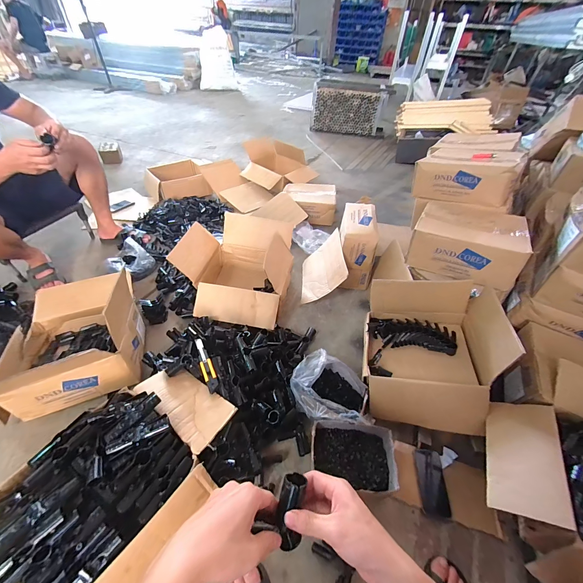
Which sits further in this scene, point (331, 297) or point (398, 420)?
point (331, 297)

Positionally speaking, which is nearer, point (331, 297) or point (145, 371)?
point (145, 371)

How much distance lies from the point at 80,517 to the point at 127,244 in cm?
110.3

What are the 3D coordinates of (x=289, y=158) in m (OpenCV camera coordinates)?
(-0.021, -1.083, 2.228)

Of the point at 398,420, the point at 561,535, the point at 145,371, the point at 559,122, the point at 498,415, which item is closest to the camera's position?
the point at 561,535

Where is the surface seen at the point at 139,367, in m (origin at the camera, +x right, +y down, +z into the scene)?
(-0.479, 0.240, 0.851)

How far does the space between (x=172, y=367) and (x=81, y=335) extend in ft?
1.33

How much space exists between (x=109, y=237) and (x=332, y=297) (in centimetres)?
120.0

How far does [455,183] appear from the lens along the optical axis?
1.03m

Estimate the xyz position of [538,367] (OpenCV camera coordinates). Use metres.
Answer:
(0.663, 0.206, 0.729)

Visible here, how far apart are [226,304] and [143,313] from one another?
1.218 feet

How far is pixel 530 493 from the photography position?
54.7 cm

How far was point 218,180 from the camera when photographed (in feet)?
6.32

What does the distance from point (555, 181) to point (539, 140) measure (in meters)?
0.48

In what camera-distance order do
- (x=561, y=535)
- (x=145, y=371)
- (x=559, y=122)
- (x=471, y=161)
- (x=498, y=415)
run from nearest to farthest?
(x=561, y=535), (x=498, y=415), (x=145, y=371), (x=471, y=161), (x=559, y=122)

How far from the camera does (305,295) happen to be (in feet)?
3.95

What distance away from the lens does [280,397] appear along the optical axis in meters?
0.78

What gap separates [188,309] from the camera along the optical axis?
1.10 m

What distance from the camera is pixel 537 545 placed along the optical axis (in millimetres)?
544

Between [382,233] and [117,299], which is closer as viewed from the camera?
[117,299]

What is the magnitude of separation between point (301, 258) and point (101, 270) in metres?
0.96

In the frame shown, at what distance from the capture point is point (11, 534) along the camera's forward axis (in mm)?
475

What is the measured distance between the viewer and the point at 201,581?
248 mm
